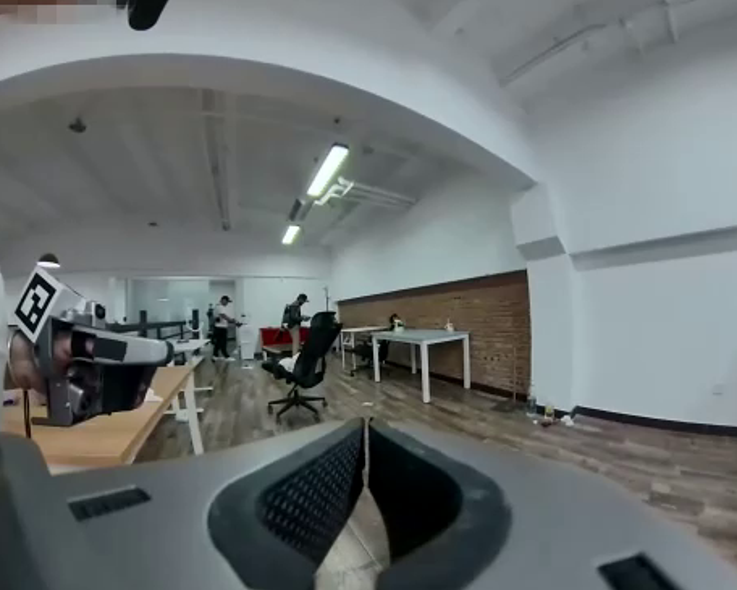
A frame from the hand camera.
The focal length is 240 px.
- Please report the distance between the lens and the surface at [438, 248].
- About 3.31 m from the camera.
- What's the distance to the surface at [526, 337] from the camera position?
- Close to 2.30 m.
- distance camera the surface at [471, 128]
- That's 1.43 m.
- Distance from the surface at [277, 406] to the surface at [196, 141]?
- I'd say 3.72 m.
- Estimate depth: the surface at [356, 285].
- 5.56 m or so.
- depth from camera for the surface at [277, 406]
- I'd estimate 2.59 m.
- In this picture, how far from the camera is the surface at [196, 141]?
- Maybe 2.70 m.
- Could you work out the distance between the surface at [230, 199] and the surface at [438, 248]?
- Best guess: 3.93 m.
